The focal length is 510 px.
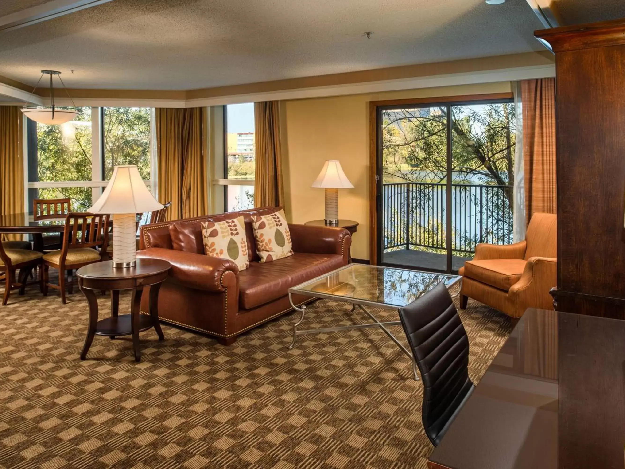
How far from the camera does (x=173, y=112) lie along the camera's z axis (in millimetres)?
7667

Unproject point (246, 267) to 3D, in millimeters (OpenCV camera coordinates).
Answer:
(-562, 281, 4343)

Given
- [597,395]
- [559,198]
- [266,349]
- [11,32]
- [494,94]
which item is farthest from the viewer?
[494,94]

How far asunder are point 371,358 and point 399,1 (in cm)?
243

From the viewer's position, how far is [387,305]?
3.00m

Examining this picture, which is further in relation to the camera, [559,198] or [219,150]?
[219,150]

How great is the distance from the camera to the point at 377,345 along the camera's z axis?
364cm

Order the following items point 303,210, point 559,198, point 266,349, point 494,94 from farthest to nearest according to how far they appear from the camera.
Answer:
point 303,210 → point 494,94 → point 266,349 → point 559,198

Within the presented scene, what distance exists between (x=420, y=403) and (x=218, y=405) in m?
1.09

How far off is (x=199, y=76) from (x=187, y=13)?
272 centimetres

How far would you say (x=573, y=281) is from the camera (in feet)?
8.21

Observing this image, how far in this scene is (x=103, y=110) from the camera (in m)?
7.73

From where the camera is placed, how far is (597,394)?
125 cm

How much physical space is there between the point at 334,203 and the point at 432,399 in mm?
4460

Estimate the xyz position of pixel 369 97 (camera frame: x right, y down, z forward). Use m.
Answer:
(0.70, -1.66, 6.15)

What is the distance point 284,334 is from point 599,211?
2.35m

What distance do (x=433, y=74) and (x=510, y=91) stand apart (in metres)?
0.83

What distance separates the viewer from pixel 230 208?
25.7 feet

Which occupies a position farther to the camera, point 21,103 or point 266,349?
point 21,103

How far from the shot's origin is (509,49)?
4.87m

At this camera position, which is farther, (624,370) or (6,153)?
(6,153)

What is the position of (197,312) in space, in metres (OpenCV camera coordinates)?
(-0.85, 0.58, 3.77)

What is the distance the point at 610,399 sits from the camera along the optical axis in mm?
1224
